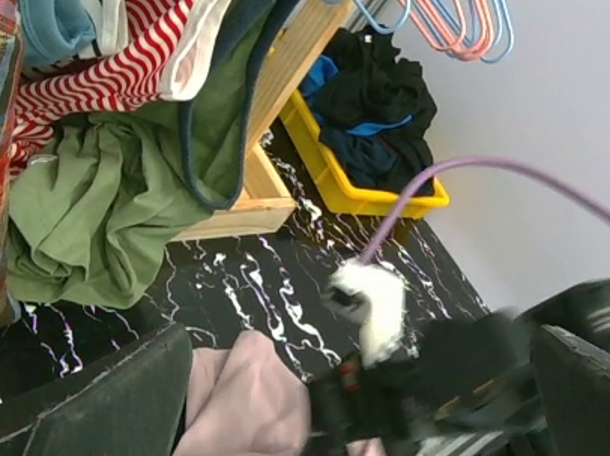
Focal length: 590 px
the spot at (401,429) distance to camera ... 39.8 cm.
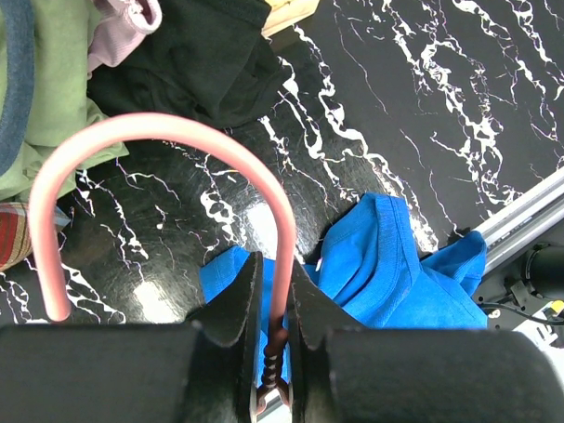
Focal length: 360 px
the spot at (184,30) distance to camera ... 22.2 cm.
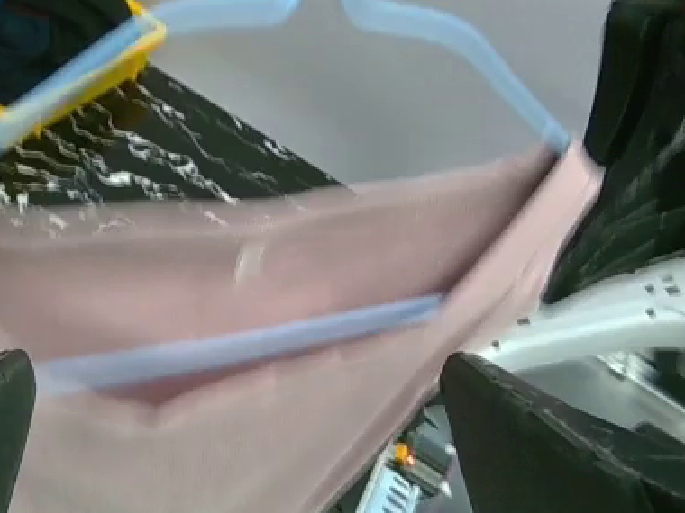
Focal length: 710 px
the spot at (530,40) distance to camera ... 69.0 cm.
